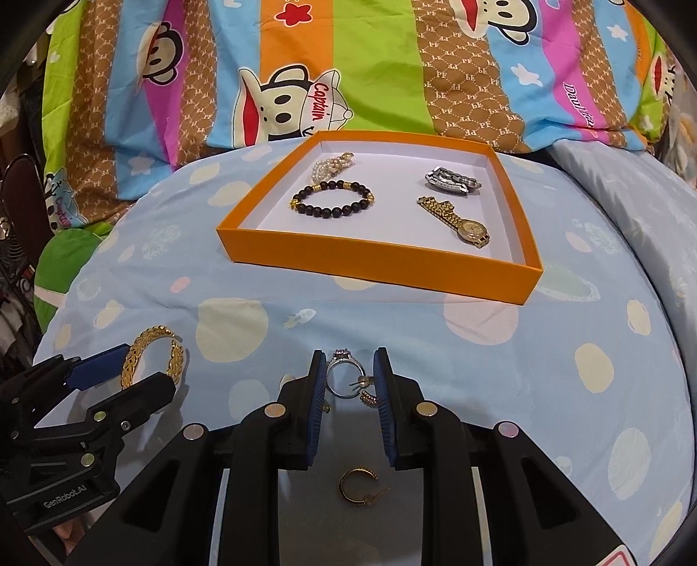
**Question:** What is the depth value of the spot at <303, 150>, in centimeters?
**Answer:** From the lens, the spot at <303, 150> is about 26.4 centimeters away.

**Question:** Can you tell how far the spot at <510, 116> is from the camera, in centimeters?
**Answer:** The distance between the lens and the spot at <510, 116> is 28.1 centimeters.

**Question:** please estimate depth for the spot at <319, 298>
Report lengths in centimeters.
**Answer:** The spot at <319, 298> sits 16.0 centimeters from the camera.

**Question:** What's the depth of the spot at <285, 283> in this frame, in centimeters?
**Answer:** The spot at <285, 283> appears at a camera distance of 17.1 centimeters.

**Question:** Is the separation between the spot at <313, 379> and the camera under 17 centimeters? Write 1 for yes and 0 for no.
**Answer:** 1

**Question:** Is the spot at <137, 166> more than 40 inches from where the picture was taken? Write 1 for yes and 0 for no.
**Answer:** 0

